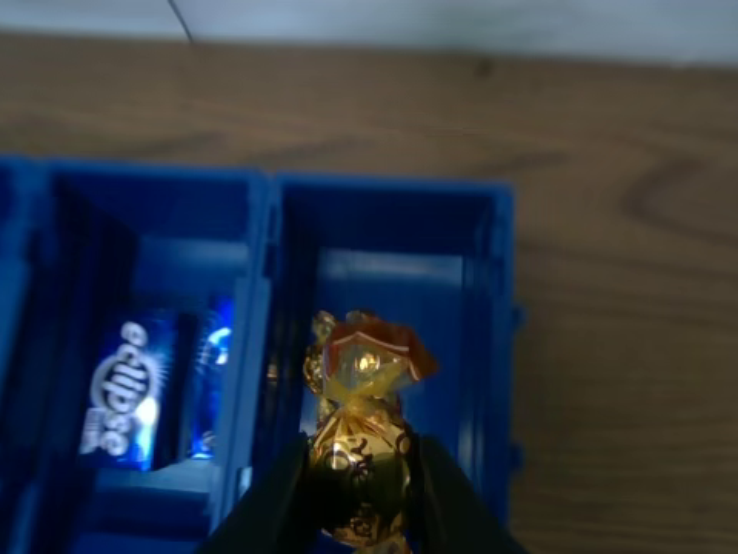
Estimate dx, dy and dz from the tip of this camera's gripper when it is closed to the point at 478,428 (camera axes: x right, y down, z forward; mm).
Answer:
(45, 31, 108)

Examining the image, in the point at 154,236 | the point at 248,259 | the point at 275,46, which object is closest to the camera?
the point at 248,259

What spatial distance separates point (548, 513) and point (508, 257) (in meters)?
0.141

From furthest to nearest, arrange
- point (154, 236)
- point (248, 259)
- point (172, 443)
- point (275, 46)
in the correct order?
point (275, 46), point (154, 236), point (172, 443), point (248, 259)

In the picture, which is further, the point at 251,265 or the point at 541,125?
the point at 541,125

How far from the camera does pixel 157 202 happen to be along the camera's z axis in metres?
0.258

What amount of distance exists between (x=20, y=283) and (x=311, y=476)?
20.7 cm

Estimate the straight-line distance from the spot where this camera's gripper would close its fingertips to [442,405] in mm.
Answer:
177

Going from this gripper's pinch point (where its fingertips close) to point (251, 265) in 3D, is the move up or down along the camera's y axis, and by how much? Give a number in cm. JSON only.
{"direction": "up", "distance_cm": 3.6}

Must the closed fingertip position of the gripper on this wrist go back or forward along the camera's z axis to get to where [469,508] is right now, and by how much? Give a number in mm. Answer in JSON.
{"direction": "back", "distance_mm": 33}

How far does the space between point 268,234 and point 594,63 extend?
0.250m

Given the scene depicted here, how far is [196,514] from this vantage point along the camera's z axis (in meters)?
0.258

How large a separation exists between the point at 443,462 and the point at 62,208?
0.776 ft

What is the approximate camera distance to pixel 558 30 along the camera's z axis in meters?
0.315

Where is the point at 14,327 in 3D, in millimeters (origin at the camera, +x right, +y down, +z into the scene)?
(-153, 22, 216)

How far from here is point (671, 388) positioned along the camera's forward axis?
10.60 inches

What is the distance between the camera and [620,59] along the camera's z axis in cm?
33.0

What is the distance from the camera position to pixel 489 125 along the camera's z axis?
316mm

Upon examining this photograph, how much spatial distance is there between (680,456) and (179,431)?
265mm

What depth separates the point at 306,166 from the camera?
12.32 inches

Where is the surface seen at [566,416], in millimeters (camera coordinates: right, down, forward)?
(106, 75, 267)

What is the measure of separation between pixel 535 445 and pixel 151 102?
0.314 m

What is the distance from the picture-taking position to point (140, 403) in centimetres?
25.4

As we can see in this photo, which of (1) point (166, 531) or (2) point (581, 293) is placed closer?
(1) point (166, 531)

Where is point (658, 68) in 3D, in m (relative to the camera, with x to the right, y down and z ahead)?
(0.189, -0.136, 0.326)

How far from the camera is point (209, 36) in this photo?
0.342 metres

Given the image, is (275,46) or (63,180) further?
(275,46)
